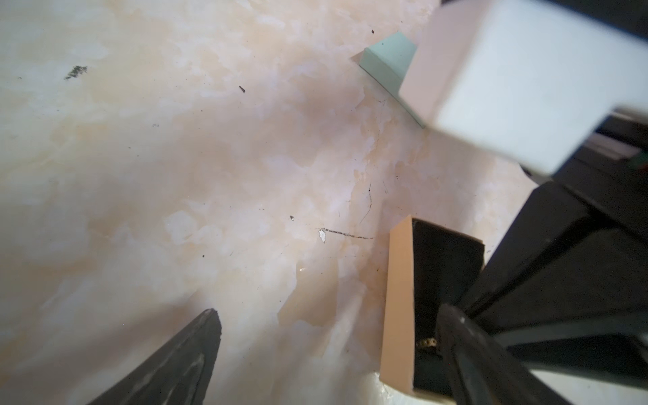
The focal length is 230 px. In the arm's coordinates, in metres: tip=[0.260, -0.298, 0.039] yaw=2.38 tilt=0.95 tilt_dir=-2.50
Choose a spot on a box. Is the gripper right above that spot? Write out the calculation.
Box: at (435, 256)
Spot straight below the gripper: (313, 319)
Gap right in the picture ≈ 0.061 m
Gap up in the picture ≈ 0.029 m
Picture right, in the arm's axes = (cos(yaw), sin(yaw)) = (cos(2.38), sin(2.38)) = (-0.724, 0.690)
Picture up, in the arm's axes = (-sin(yaw), cos(yaw)) = (-0.690, -0.724)
Move = gap right × picture right + gap up × picture up = 0.061 × (-0.724, 0.690) + 0.029 × (-0.690, -0.724) = (-0.064, 0.021) m
New position = tip + move = (0.260, -0.298) + (-0.064, 0.021) = (0.196, -0.277) m
Length of the move = √((-0.064)² + 0.021²) = 0.067 m
Lined up (within 0.02 m)? 0.067 ≥ 0.02, so no
